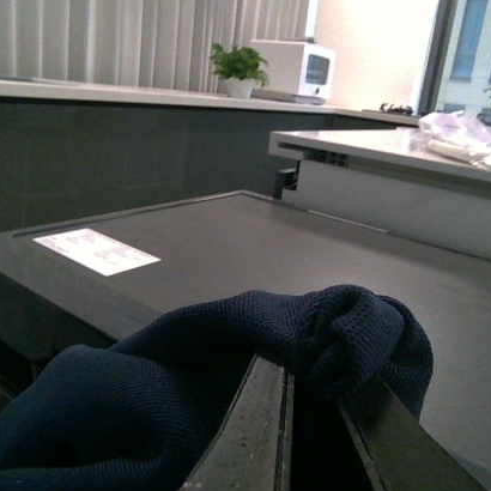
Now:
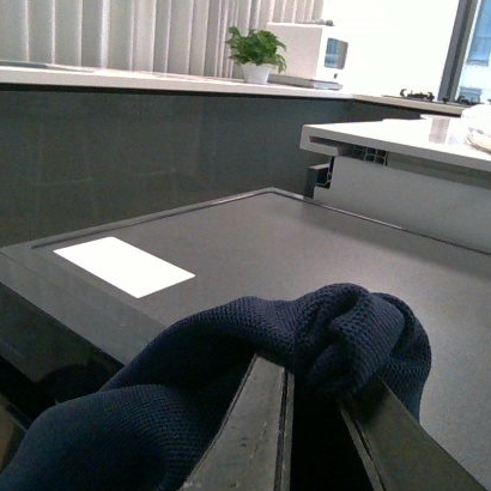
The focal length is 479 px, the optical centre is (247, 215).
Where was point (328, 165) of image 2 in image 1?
[295, 169]
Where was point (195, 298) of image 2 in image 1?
[159, 277]
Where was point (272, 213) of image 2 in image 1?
[240, 212]
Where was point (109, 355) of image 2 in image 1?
[77, 317]
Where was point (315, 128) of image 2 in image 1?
[282, 134]
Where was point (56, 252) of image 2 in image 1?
[36, 240]
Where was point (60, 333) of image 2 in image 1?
[35, 303]
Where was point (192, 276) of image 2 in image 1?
[159, 260]
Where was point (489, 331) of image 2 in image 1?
[422, 306]
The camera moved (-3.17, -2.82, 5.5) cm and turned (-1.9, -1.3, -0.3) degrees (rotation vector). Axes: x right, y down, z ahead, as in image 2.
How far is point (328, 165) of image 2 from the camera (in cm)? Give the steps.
In image 1: (295, 169)
Lens distortion: small
Corrected for the turn = (295, 169) rotated by (1.9, 1.3, 0.3) degrees = (306, 153)
Disparity in x = 306 - 328 = -22 px
Pixels from centre = 306 - 247 = 59 px
Depth = (focal length × move right - pixels from centre × move ahead) / disparity = (479 × (-3.17) - 59 × 5.5) / (-22) = (-1518.43 - 324.5) / (-22) = -1842.93 / (-22) = 83.8 cm
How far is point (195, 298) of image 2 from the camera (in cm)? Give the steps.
In image 1: (159, 277)
Lens distortion: small
Corrected for the turn = (159, 277) rotated by (1.9, 1.3, 0.3) degrees = (170, 260)
Disparity in y = 260 - 298 = -38 px
Pixels from centre = 260 - 215 = 45 px
Depth = (focal length × move down - pixels from centre × move ahead) / disparity = (479 × (-2.82) - 45 × 5.5) / (-38) = (-1350.78 - 247.5) / (-38) = -1598.28 / (-38) = 42.1 cm
